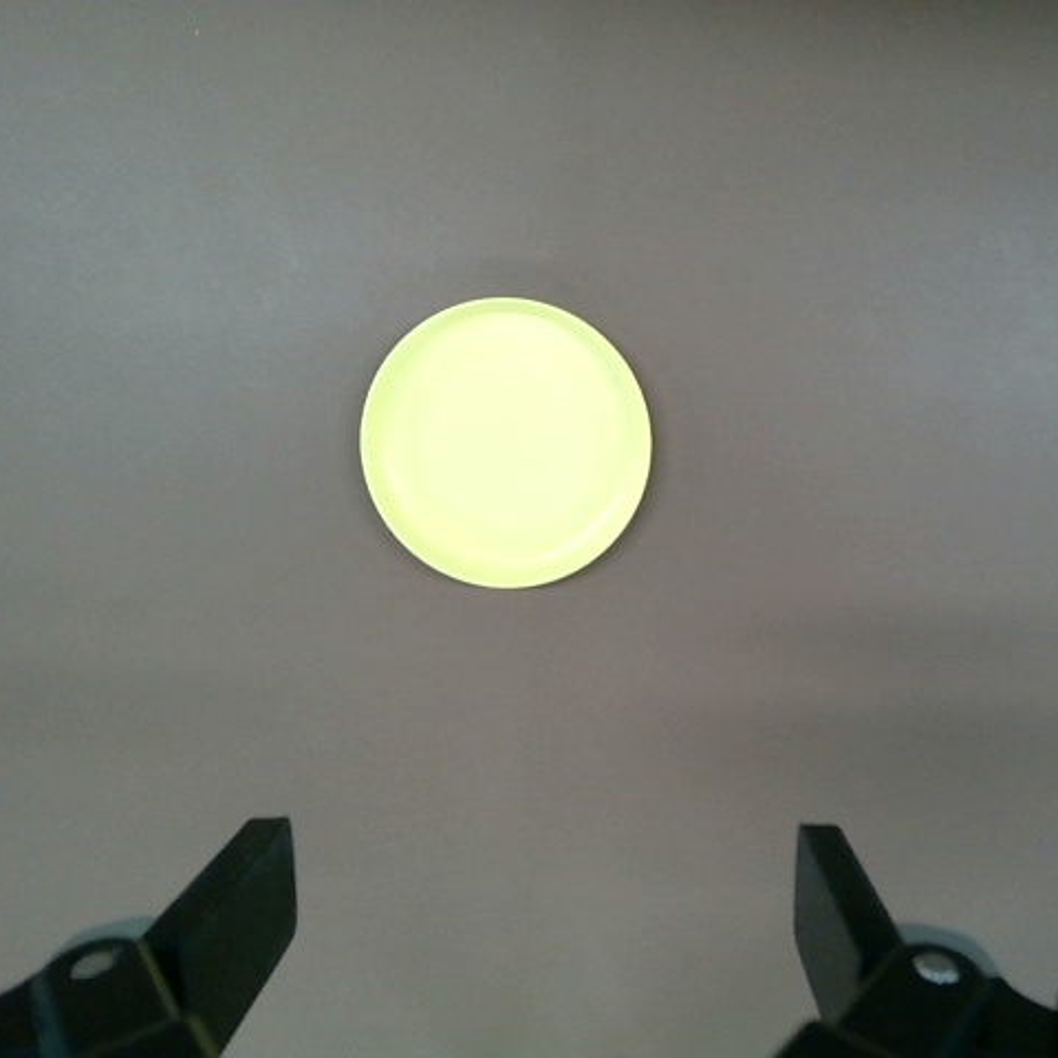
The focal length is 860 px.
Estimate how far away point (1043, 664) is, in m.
0.596
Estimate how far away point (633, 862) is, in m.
0.608
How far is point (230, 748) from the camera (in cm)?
58.7
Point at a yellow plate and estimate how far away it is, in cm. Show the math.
Pixel: (505, 419)
Edge pixels: (403, 339), (609, 545)
Span in the image = sqrt((609 - 403)^2 + (545 - 339)^2) = 291 px
Actual span ≈ 18.5 cm
Depth = focal length * actual span / span in the image = 860 * 18.5 / 291 = 54.7 cm
